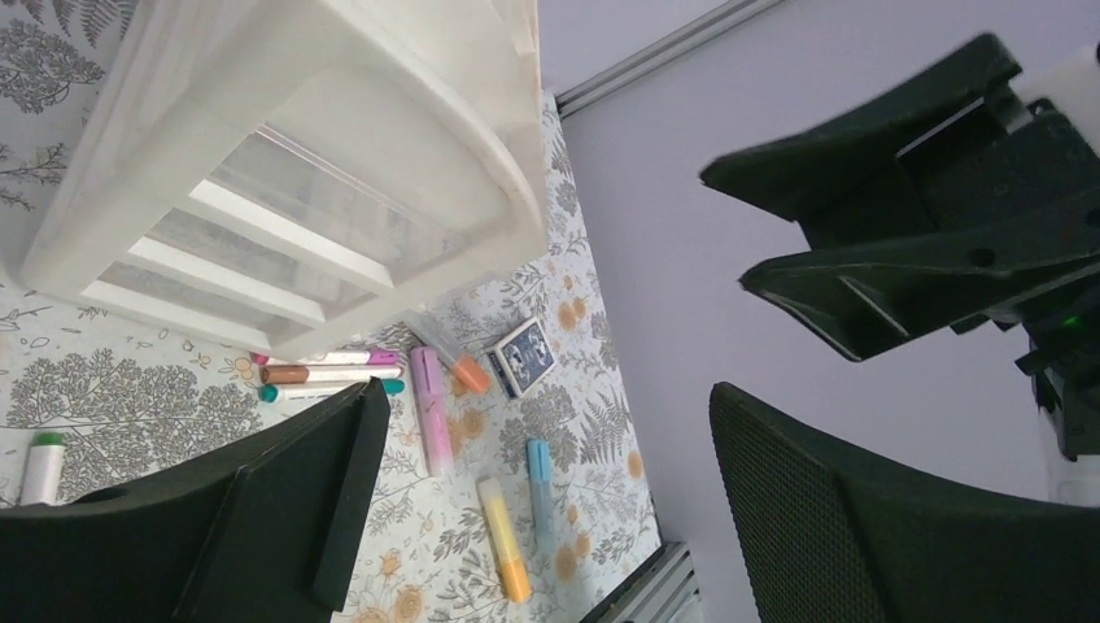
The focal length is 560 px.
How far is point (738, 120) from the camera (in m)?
0.80
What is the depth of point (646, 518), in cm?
79.3
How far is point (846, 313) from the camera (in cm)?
22.8
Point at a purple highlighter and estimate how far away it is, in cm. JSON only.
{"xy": [430, 390], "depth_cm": 50.5}
